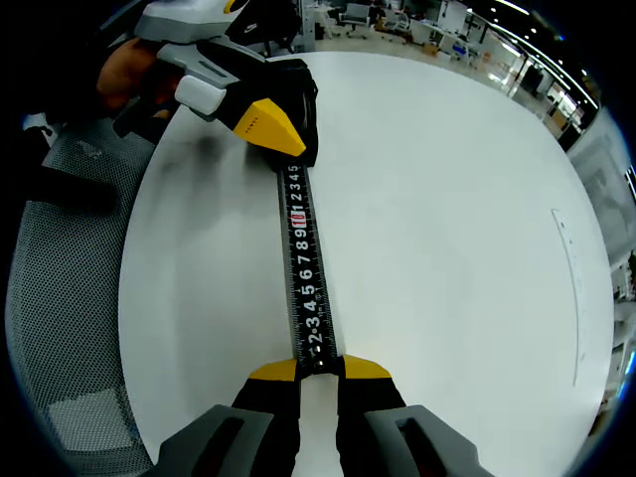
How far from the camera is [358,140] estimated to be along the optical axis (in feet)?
0.607

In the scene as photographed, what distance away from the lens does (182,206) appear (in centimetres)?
16.3

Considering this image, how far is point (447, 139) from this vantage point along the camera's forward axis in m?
0.195

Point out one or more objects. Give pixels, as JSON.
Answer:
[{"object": "grey mesh seat", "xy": [61, 298]}]

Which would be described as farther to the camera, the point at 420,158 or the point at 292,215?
the point at 420,158

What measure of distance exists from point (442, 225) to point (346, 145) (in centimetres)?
11.5

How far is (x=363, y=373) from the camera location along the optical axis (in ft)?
0.278

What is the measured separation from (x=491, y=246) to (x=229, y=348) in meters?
0.240

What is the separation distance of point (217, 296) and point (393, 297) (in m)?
0.127

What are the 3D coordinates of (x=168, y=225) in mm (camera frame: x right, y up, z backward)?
(-142, 26, -157)

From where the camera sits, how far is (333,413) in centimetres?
11.3

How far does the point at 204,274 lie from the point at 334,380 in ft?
0.398

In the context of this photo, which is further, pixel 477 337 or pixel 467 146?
pixel 467 146

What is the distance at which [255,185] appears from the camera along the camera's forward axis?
0.551 feet

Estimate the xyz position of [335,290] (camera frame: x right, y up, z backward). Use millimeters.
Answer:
(10, -26, -141)

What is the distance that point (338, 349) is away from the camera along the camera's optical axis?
0.422ft

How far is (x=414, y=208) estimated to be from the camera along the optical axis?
16.2 centimetres

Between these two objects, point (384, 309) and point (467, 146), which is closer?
point (384, 309)
